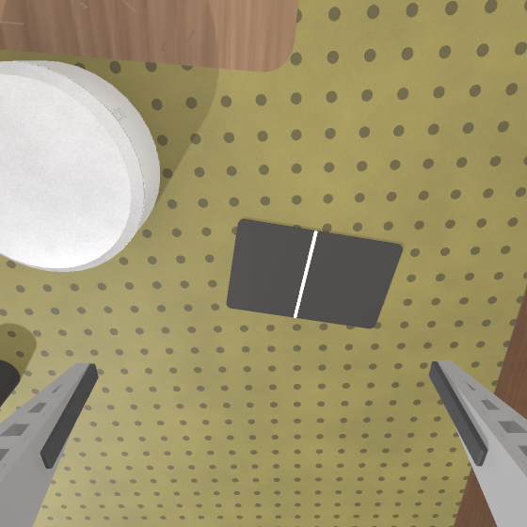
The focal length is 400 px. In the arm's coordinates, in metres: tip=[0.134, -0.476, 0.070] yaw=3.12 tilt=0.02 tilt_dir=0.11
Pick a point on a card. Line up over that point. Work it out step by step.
Card: at (311, 274)
Spot straight below the gripper: (266, 249)
Gap right in the image ≈ 0.024 m
Gap up in the image ≈ -0.014 m
Image right, in the arm's axes = (cos(yaw), sin(yaw)) = (cos(3.12), sin(3.12)) = (-1.000, 0.022)
Image up, in the arm's axes = (-sin(yaw), cos(yaw)) = (-0.022, -1.000)
Move = gap right * image right + gap up * image up = 0.024 * (-1.000, 0.022) + (-0.014) * (-0.022, -1.000) = (-0.024, 0.015) m
Target = tip + move = (0.134, -0.476) + (-0.024, 0.015) = (0.110, -0.461) m
Distance to move = sqrt((-0.024)^2 + 0.015^2) = 0.028 m
Lined up already (within 0.02 m)? 0.028 >= 0.02, so no
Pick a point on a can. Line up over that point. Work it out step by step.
Can: at (71, 167)
Spot straight below the gripper: (266, 249)
Gap right in the image ≈ -0.075 m
Gap up in the image ≈ 0.050 m
Image right, in the arm's axes = (cos(yaw), sin(yaw)) = (cos(3.12), sin(3.12)) = (-1.000, 0.022)
Image up, in the arm's axes = (-sin(yaw), cos(yaw)) = (-0.022, -1.000)
Move = gap right * image right + gap up * image up = -0.075 * (-1.000, 0.022) + 0.050 * (-0.022, -1.000) = (0.074, -0.052) m
Target = tip + move = (0.134, -0.476) + (0.074, -0.052) = (0.208, -0.528) m
Distance to move = sqrt(0.074^2 + (-0.052)^2) = 0.090 m
Lined up already (within 0.02 m)? 0.090 >= 0.02, so no
